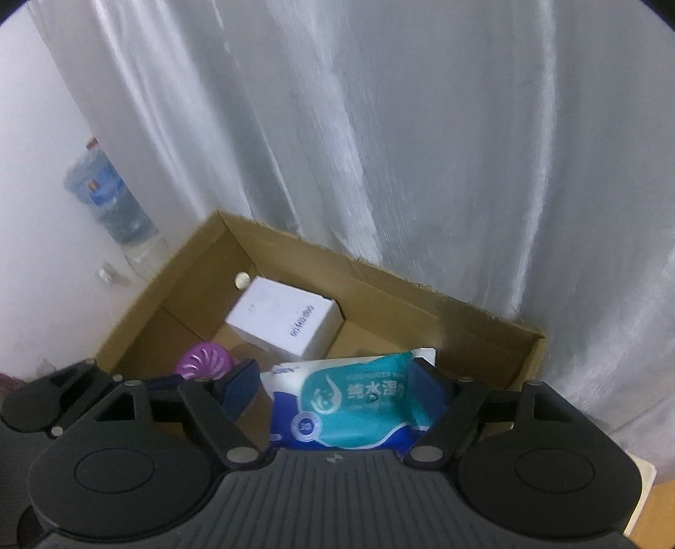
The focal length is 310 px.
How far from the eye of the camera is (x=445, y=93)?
0.196 metres

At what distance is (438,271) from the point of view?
1.034 feet

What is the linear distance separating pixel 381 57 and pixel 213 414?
253 mm

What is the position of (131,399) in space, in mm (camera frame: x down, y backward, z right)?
(31, -71, -57)

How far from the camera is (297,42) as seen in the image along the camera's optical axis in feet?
0.641

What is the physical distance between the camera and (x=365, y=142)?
0.252 metres

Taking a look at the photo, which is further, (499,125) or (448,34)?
(499,125)

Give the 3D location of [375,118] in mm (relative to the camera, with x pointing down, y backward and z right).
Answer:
(-143, -235, 35)

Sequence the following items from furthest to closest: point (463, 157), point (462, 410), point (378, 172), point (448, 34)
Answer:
point (378, 172) → point (463, 157) → point (448, 34) → point (462, 410)

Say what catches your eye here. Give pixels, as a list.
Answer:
- wipes pack (359, 401)
- large water bottle (106, 199)

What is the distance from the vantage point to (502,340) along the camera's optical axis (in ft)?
0.537

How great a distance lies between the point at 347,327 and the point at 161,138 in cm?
39.3

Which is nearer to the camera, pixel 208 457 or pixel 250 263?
pixel 208 457

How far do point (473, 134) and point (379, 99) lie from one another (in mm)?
81

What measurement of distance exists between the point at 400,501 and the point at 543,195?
27.2cm

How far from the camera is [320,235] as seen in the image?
1.192ft

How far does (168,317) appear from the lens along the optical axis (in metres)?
0.285

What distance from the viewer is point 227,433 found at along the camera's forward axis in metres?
0.063
